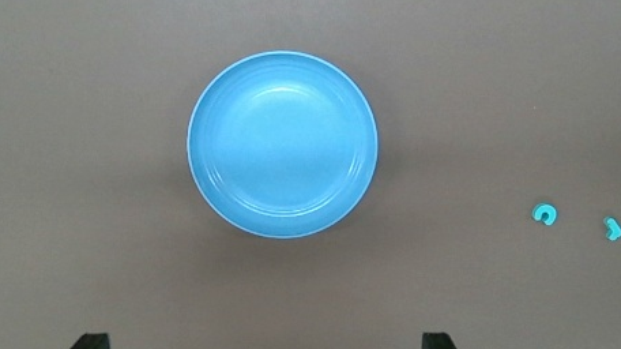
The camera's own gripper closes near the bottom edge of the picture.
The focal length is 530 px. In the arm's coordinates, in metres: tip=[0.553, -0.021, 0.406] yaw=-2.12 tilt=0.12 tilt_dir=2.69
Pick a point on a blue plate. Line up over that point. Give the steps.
Blue plate: pixel (283, 138)
Going straight down, the gripper lands at: (286, 126)
Offset right in the picture ≈ -0.002 m
Offset up in the picture ≈ -0.013 m
Picture right, in the arm's axes = (cos(yaw), sin(yaw)) = (cos(-2.12), sin(-2.12)) = (-0.522, -0.853)
Picture up, in the arm's axes = (-sin(yaw), cos(yaw)) = (0.853, -0.522)
Move = offset right × picture right + offset up × picture up = -0.002 × (-0.522, -0.853) + (-0.013) × (0.853, -0.522) = (-0.010, 0.008) m
Goal = tip + move = (0.553, -0.021) + (-0.010, 0.008) = (0.543, -0.013) m
Distance to move = √((-0.010)² + 0.008²) = 0.013 m
Lined up before the move (within 0.02 m)? 0.013 < 0.02, so yes
